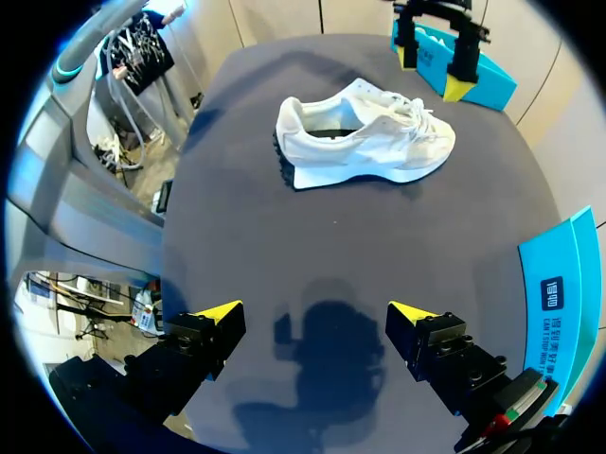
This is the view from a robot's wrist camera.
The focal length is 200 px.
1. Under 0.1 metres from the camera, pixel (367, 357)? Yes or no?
no
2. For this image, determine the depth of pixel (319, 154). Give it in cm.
Close to 22.2 centimetres.
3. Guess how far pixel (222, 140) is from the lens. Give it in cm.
I'd estimate 34.2 centimetres.
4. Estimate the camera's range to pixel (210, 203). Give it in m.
The camera is 0.296 metres from pixel (210, 203).
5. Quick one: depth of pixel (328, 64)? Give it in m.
I'd say 0.415 metres.
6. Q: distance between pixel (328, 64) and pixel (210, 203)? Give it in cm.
The distance is about 49.0 centimetres.
